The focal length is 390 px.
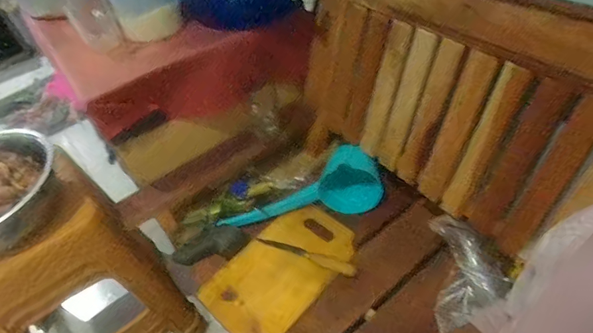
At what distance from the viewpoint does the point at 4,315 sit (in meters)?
0.68

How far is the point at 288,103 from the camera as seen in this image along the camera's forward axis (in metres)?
0.85

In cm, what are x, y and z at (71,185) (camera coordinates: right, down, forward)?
(-43.2, 3.6, 75.4)

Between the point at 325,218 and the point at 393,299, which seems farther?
the point at 325,218

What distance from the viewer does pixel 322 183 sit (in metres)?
0.80

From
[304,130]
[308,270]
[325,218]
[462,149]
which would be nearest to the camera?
[462,149]

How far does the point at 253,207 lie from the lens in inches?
32.49

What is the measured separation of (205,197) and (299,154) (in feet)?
0.79

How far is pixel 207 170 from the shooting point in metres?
0.83

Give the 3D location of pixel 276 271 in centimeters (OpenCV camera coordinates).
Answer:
(-3.9, 20.1, 75.0)

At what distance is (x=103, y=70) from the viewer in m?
0.92

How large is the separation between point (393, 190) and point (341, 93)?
0.22m

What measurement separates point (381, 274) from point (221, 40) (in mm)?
556

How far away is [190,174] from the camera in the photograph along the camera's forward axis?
2.666ft

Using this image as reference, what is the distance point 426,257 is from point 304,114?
0.39m

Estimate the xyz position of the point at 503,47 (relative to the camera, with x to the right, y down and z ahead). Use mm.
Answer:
(277, -159, 523)

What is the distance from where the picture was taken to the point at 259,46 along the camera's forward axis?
78.9 centimetres

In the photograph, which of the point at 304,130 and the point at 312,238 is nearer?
the point at 312,238

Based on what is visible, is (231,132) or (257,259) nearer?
(257,259)

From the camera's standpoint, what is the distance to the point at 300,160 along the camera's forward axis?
3.015ft

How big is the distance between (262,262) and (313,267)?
10.5 centimetres

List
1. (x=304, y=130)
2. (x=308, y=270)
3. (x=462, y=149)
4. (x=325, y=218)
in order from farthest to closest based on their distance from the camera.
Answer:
(x=304, y=130)
(x=325, y=218)
(x=308, y=270)
(x=462, y=149)

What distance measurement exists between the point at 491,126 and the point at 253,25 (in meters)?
0.47
